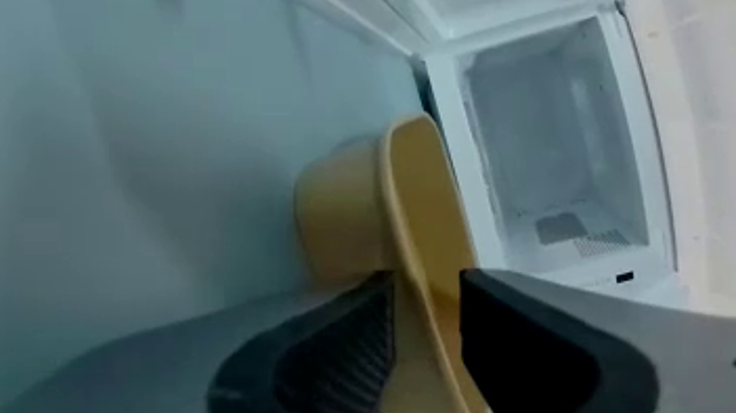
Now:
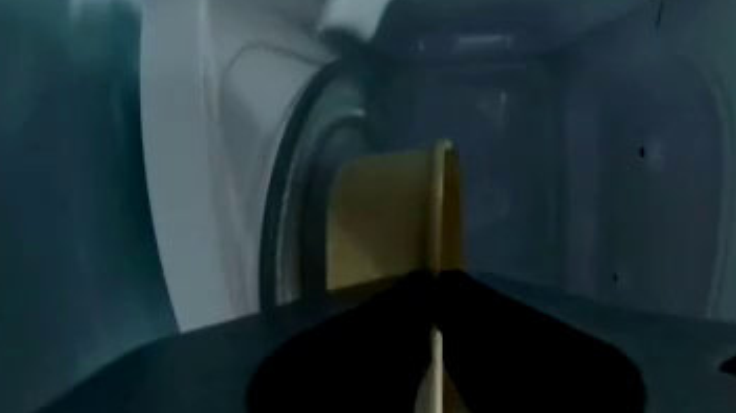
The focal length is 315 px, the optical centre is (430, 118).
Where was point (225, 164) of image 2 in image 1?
[462, 109]
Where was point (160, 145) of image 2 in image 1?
[445, 107]
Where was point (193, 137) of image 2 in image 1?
[455, 103]
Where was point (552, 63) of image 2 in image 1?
[556, 55]
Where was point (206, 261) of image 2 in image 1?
[463, 137]
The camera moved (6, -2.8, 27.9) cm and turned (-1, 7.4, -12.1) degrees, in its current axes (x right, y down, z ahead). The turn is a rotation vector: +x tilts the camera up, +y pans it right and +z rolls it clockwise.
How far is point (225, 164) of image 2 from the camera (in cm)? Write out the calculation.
In image 1: (462, 109)
Lens distortion: too large to triangulate
Depth ~ 9.3 cm
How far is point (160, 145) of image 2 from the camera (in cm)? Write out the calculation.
In image 1: (445, 107)
Lens distortion: too large to triangulate
Depth ~ 8.3 cm
